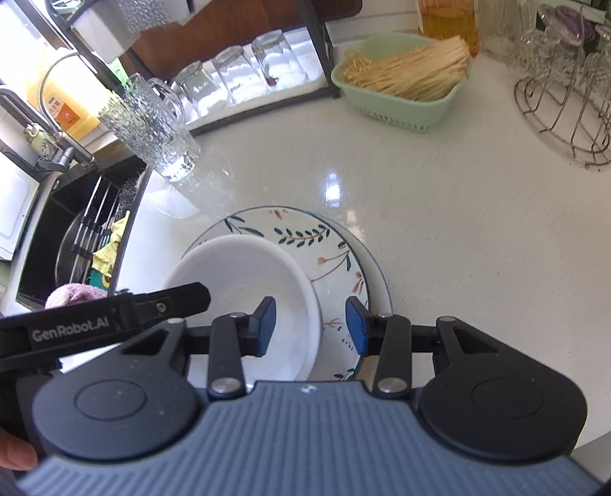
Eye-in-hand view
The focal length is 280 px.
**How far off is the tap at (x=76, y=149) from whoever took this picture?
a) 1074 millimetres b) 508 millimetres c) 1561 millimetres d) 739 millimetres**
b)

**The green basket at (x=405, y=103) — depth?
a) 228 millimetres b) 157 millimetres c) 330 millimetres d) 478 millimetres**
a)

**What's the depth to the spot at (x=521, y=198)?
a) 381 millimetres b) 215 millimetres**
b)

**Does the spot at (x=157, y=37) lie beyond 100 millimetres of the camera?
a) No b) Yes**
b)

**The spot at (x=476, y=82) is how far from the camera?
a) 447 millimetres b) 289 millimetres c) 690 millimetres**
b)

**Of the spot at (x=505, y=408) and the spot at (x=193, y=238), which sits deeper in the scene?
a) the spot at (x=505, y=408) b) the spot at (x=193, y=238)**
b)

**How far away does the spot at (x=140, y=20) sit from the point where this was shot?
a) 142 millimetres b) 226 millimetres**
b)

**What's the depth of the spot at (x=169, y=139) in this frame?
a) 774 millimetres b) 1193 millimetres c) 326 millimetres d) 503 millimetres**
c)

